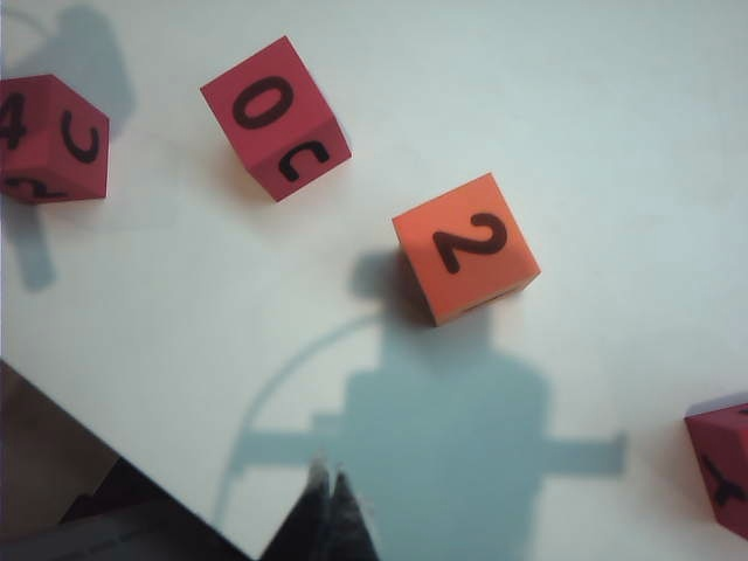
How far are the gripper fingertips from the pink-red block @ <718, 431> (millimetres)? Roughly is fine. Digits only.
211
How far are the gripper fingertips from the red block @ <269, 105> (millimetres)? Roughly is fine. Digits only.
211
How far are the gripper fingertips from the orange block @ <463, 244> (millimetres)? Roughly is fine. Digits only.
160
